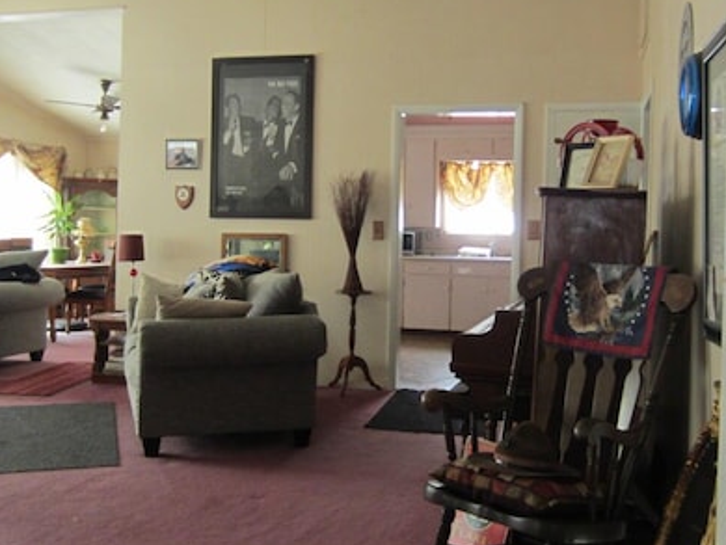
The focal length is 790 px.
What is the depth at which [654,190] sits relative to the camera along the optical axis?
402 centimetres

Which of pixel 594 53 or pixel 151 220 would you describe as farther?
pixel 151 220

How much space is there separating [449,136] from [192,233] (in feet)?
11.8

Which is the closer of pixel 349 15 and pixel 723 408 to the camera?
pixel 723 408

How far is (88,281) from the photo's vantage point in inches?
339

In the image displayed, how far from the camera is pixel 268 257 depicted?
19.2 ft

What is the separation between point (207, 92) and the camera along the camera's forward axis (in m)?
5.95

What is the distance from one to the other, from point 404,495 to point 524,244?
7.71 ft

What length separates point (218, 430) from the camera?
4.04 m

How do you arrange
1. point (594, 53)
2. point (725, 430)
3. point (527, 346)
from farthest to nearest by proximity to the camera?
point (594, 53) > point (527, 346) > point (725, 430)

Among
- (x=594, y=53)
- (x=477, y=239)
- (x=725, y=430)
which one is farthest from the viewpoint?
(x=477, y=239)

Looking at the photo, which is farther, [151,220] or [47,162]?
[47,162]

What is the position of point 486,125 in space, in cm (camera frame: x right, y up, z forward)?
(134, 159, 848)

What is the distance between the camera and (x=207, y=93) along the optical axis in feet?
19.5

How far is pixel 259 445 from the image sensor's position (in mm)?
4211

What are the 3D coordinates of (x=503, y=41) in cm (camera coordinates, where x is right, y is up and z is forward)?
(96, 158, 534)

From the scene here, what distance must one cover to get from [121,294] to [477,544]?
4120 millimetres

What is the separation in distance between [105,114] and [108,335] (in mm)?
3644

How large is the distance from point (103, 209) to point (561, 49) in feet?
20.8

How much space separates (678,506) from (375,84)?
4.09 meters

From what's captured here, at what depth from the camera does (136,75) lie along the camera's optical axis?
609 centimetres

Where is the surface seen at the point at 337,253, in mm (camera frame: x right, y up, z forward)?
(-181, 138, 5760)

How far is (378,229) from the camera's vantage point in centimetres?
565
